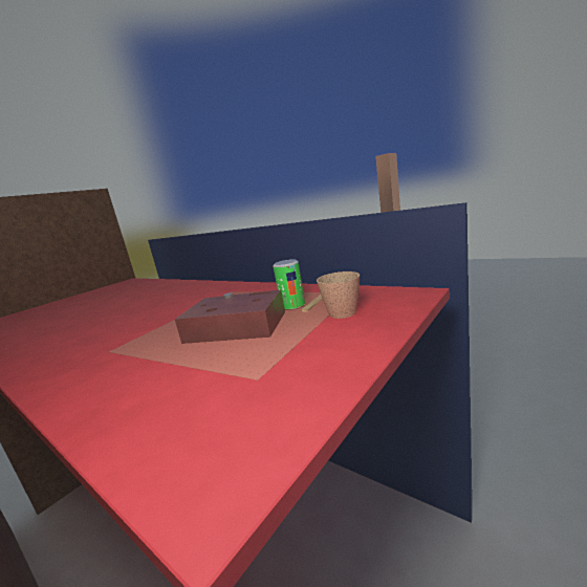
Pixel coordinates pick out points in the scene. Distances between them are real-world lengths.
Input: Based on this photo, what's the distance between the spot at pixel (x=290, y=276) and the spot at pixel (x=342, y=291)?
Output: Approximately 166 millimeters.
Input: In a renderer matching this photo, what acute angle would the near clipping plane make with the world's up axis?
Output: Approximately 16°.
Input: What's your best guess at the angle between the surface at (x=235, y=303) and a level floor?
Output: Approximately 0°.
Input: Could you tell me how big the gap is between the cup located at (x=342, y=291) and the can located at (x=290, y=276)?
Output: Approximately 79 millimeters.
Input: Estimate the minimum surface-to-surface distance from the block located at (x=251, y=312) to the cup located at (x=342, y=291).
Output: Approximately 103 millimeters.
